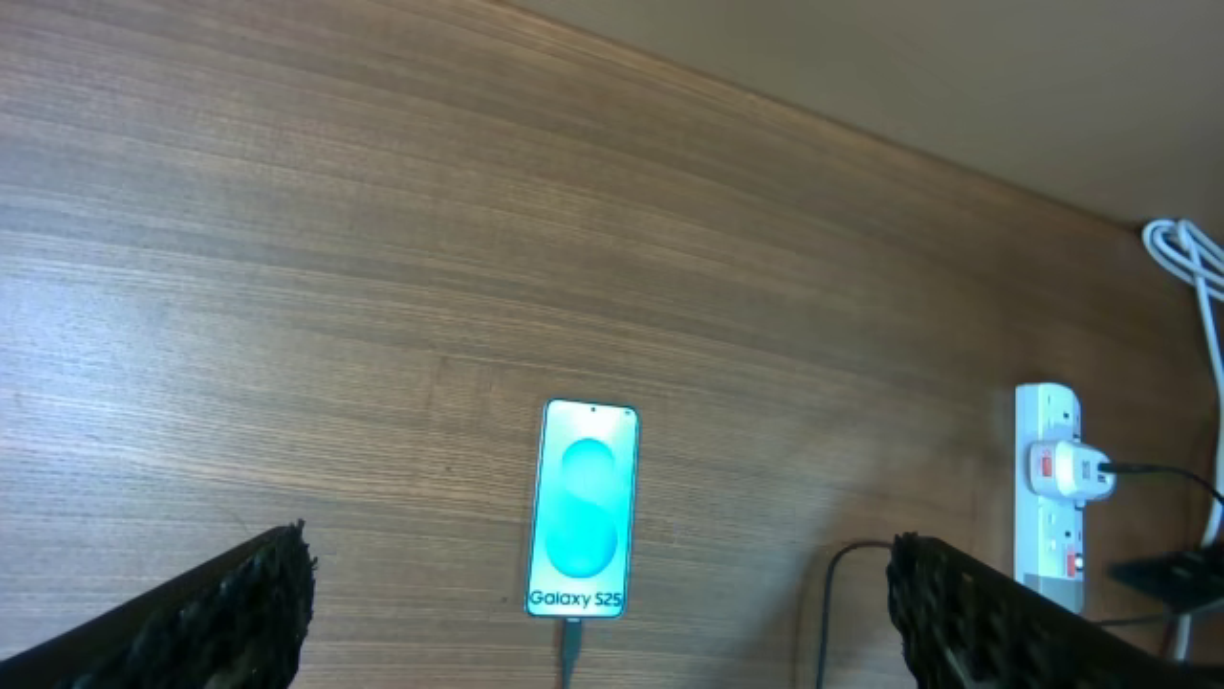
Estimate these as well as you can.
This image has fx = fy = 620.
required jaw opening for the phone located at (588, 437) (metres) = 0.068
